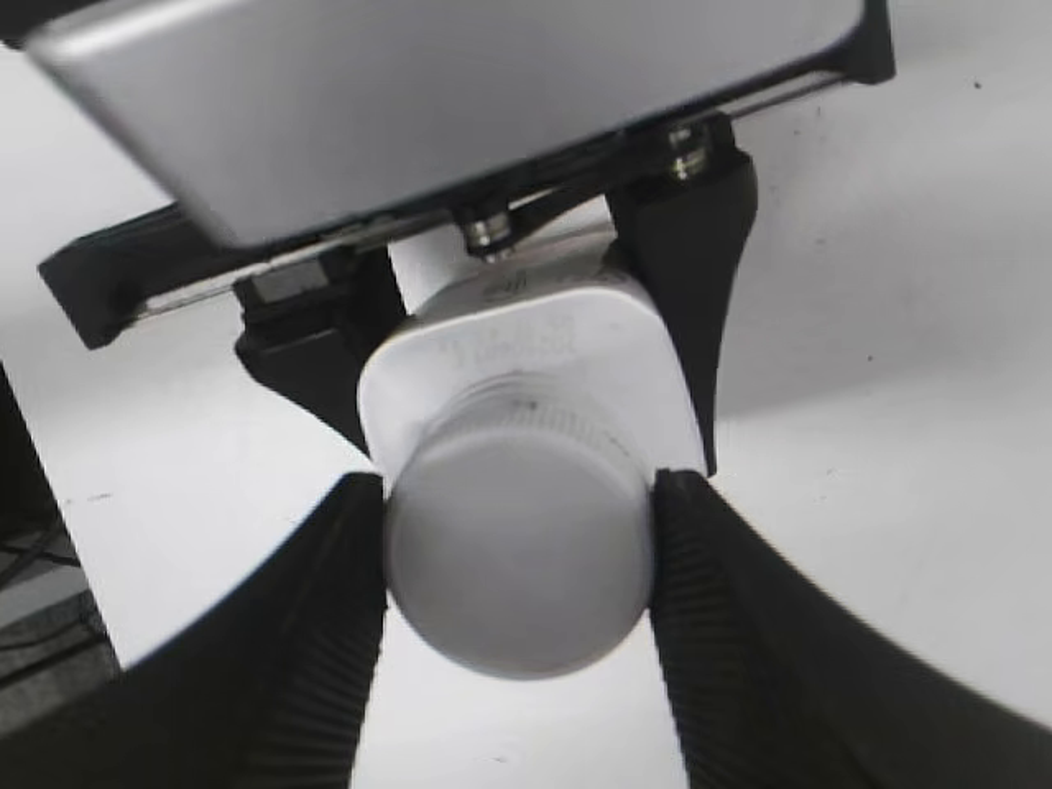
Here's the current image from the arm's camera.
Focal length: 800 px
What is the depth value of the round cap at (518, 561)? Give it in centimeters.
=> approximately 11.2 cm
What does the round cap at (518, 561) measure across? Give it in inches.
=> approximately 1.4 in
